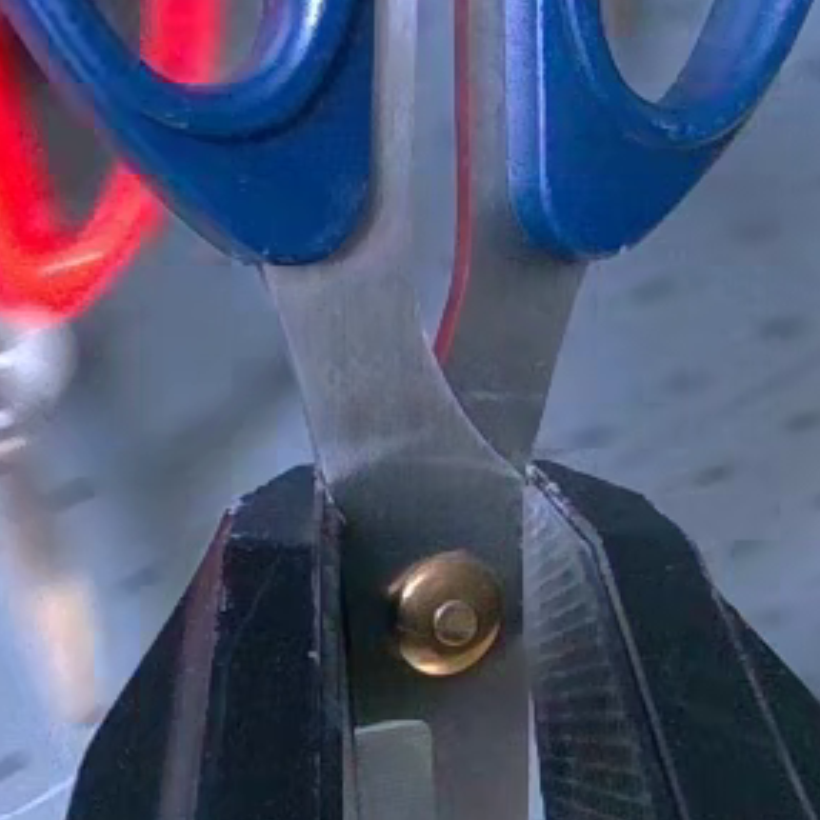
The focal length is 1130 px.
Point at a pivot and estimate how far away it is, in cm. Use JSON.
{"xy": [441, 610], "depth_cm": 9.4}
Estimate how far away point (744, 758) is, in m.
0.065
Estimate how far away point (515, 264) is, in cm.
8.9
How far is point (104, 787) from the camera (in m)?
0.066
